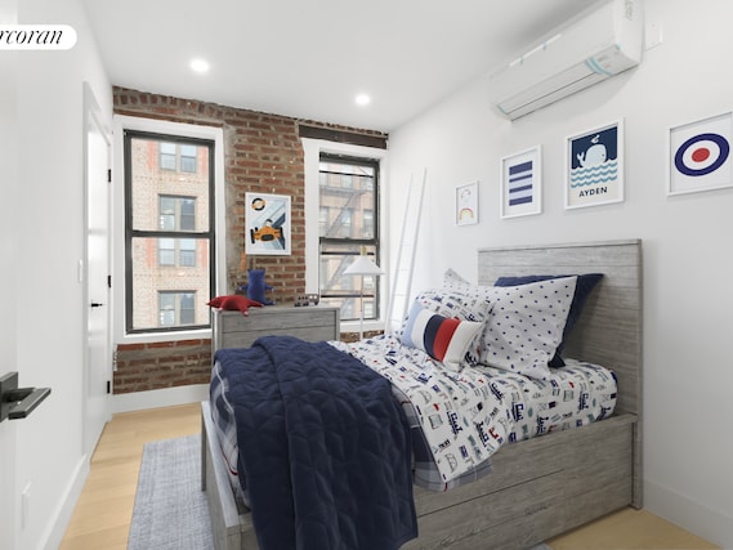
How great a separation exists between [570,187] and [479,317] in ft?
3.27

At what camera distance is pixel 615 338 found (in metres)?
2.21

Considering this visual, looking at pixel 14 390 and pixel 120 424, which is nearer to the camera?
pixel 14 390

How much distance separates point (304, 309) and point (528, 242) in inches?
71.6

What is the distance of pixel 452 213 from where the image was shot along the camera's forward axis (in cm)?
346

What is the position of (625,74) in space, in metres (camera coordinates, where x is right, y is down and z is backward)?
(1.34, -1.04, -2.19)

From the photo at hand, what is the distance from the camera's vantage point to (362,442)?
4.35 feet

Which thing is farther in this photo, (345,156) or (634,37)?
(345,156)

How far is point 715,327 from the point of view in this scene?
187cm

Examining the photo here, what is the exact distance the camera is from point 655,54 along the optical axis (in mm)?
2065

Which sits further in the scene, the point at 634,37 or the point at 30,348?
the point at 634,37

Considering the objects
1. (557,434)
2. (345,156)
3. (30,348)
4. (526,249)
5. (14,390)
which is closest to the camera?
(14,390)

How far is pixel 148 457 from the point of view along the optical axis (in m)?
2.54

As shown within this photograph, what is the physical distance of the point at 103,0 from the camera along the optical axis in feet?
7.19

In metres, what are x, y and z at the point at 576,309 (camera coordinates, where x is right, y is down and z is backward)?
(1.10, 0.18, -2.21)

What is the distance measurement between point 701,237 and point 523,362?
3.14 ft

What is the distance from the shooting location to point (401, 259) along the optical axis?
4.15 m

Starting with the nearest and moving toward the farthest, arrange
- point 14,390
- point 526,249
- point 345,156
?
point 14,390
point 526,249
point 345,156

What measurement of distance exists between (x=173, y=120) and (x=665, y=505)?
166 inches

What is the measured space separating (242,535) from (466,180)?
9.30ft

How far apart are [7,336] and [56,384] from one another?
1260 mm

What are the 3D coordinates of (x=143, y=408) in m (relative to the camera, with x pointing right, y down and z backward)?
(-1.88, 1.13, -3.37)

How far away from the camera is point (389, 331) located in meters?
4.07
